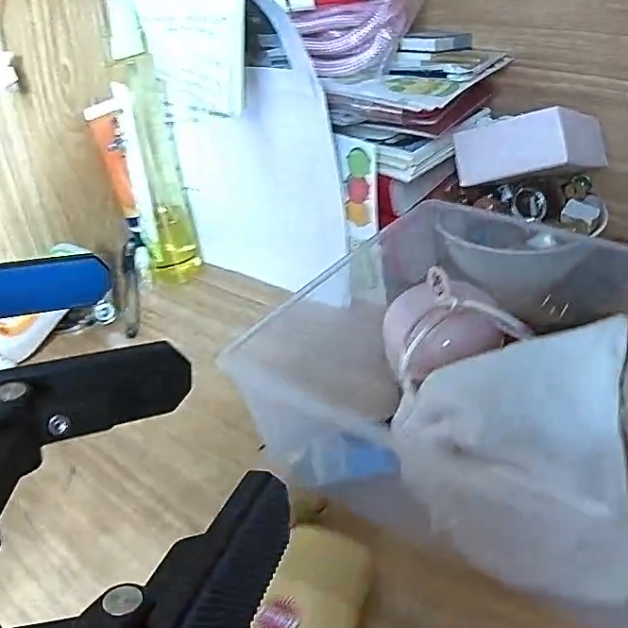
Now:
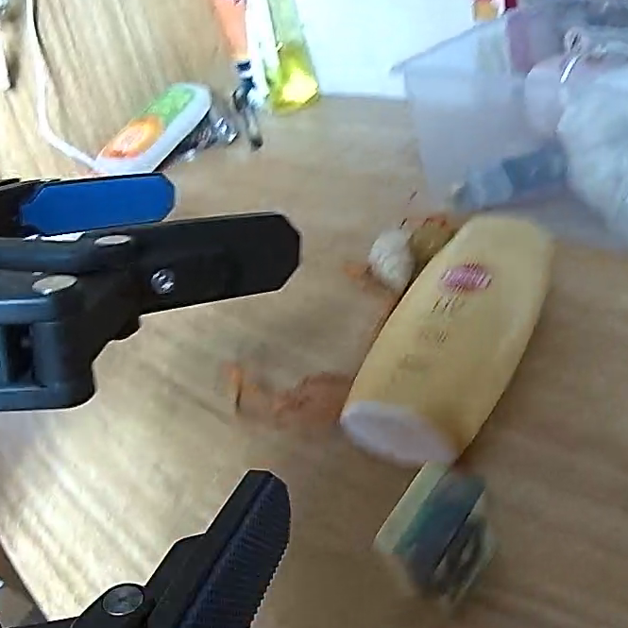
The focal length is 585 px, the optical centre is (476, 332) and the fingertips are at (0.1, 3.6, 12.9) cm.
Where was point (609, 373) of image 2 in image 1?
out of view
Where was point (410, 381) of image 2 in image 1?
out of view
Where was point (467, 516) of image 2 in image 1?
out of view
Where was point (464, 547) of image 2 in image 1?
out of view
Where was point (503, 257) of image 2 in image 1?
[315, 594]
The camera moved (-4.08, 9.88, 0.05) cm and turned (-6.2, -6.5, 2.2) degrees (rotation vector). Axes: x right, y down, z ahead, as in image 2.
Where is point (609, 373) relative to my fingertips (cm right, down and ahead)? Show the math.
In image 1: out of view, so can't triangulate
Depth ≈ 19.0 cm
Right of the camera = (x - centre x) · depth / focal length = (609 - 476) · 19.0 / 585 = 4.3 cm
Down from the camera = (y - centre y) · depth / focal length = (373 - 332) · 19.0 / 585 = 1.3 cm
Offset = (right, down, depth) - fingertips = (4.3, 1.3, 19.0) - (0.1, 3.6, 12.9) = (4.2, -2.3, 6.1) cm
Between the fingers? no
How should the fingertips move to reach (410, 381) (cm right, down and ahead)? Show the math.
In image 1: out of view, so can't triangulate
Depth ≈ 16.1 cm
Right of the camera = (x - centre x) · depth / focal length = (410 - 476) · 16.1 / 585 = -1.8 cm
Down from the camera = (y - centre y) · depth / focal length = (381 - 332) · 16.1 / 585 = 1.3 cm
Offset = (right, down, depth) - fingertips = (-1.8, 1.3, 16.1) - (0.1, 3.6, 12.9) = (-1.9, -2.3, 3.2) cm
Between the fingers? no
